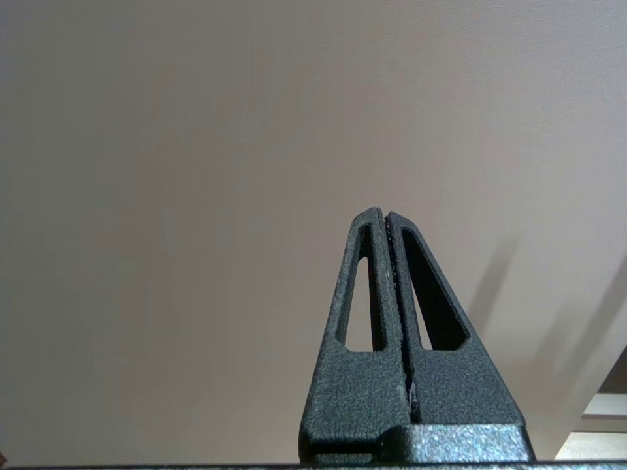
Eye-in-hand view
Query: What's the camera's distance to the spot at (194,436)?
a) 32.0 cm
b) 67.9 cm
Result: b
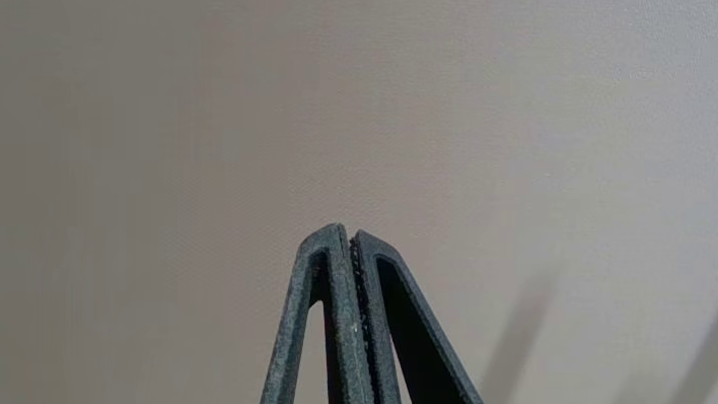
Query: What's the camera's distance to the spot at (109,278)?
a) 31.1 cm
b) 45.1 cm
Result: b
